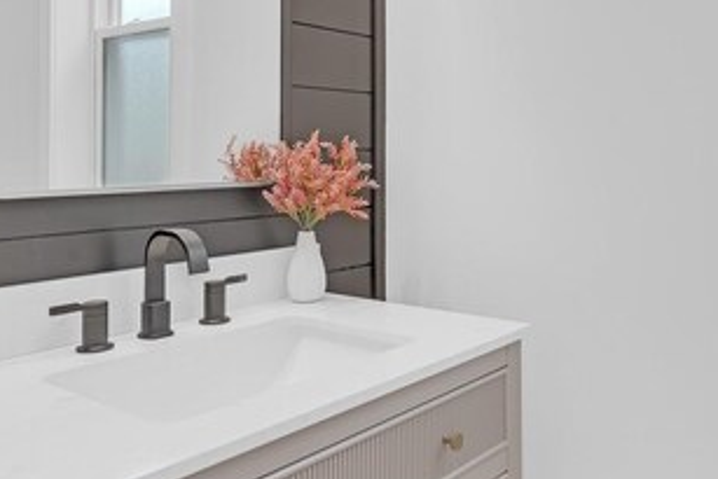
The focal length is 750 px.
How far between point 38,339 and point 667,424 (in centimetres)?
105

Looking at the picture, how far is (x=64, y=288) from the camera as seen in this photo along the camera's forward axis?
124 cm

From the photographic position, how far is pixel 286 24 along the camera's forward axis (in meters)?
1.50

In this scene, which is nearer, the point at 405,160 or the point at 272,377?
the point at 272,377

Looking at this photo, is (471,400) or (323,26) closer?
(471,400)

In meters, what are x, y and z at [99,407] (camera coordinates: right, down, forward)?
(-0.29, 0.19, 0.98)

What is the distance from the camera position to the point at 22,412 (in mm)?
977

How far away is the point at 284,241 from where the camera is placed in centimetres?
155

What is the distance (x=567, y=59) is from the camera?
1.40 metres

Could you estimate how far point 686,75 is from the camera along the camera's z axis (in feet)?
4.10

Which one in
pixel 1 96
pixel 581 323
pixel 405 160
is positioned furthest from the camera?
pixel 405 160

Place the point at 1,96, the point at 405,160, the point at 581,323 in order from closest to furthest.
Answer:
the point at 1,96 < the point at 581,323 < the point at 405,160

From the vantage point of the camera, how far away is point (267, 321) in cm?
137

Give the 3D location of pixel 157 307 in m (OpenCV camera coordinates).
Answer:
(-0.30, 0.10, 1.26)

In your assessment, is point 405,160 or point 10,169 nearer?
point 10,169

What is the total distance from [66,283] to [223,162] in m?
0.34

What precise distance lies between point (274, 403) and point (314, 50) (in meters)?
0.85

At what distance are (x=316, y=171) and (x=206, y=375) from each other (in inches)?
15.8

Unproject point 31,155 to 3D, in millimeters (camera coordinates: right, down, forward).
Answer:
(-464, -130, 1194)

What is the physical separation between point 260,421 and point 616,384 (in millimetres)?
804

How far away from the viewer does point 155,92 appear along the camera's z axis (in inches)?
52.5

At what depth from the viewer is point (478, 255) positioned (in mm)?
1609

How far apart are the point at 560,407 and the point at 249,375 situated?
2.03 ft
